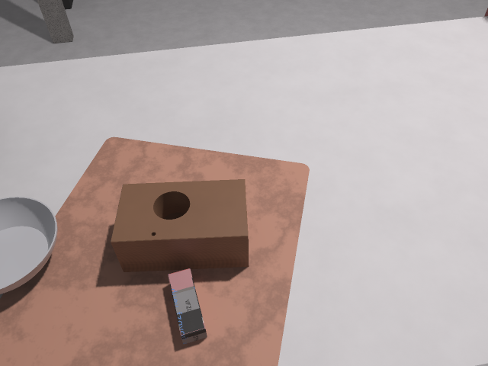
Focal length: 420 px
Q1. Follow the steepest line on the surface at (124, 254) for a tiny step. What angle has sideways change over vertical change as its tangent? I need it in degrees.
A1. 0

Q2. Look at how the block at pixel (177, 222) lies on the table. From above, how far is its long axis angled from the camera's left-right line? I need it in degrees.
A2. 2

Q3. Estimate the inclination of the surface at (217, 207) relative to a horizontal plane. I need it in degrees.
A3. 0

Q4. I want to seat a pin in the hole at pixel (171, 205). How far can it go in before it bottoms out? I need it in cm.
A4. 3.7

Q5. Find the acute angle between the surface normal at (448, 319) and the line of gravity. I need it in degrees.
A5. 0

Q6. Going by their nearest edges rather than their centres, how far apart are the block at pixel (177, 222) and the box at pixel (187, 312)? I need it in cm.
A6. 1.0

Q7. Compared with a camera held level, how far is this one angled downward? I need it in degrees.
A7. 47

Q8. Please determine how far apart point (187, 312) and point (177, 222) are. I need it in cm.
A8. 8.9

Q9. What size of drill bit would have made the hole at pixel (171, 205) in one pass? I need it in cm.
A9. 3.9

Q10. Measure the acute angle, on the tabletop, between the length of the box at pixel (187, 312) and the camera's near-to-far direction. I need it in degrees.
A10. 16

